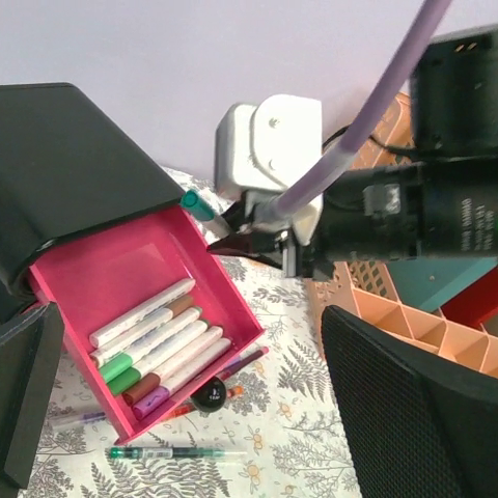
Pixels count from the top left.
What distance is the white marker located at x=183, y=285 from the robot's fingertips? Round it.
=> Something like 27 cm.
How far forward is the teal-capped marker located at x=217, y=228, measured from the fingertips along where the gripper points? Round it.
=> Something like 14 cm.
quick check: the teal-capped marker located at x=217, y=228 left or right of the tool tip
=> Right for the teal-capped marker located at x=217, y=228.
